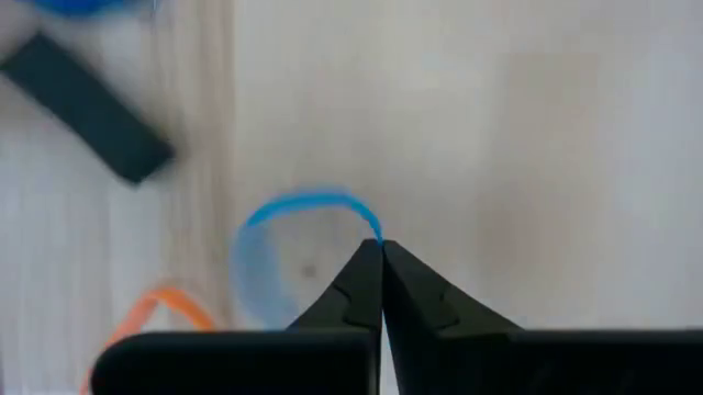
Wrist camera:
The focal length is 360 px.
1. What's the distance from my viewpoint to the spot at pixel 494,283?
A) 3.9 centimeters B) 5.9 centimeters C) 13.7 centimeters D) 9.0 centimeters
C) 13.7 centimeters
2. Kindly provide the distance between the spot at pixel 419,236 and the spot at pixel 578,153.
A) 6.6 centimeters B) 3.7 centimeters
A) 6.6 centimeters
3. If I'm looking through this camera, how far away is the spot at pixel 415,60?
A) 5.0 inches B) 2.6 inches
A) 5.0 inches
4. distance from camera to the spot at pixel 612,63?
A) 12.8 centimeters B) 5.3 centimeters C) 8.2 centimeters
A) 12.8 centimeters
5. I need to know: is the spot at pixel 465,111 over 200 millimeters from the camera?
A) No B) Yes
A) No
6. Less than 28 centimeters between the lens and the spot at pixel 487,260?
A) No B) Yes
B) Yes
